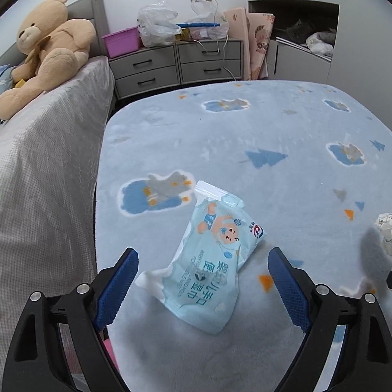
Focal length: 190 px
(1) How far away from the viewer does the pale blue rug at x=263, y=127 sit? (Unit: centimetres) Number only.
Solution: 25.9
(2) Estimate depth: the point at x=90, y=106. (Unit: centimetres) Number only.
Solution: 66.6
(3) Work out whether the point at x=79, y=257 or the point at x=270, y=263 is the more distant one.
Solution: point at x=79, y=257
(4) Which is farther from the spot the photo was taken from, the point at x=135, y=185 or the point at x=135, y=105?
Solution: point at x=135, y=105
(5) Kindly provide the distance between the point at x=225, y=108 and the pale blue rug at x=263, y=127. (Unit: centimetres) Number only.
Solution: 8.0
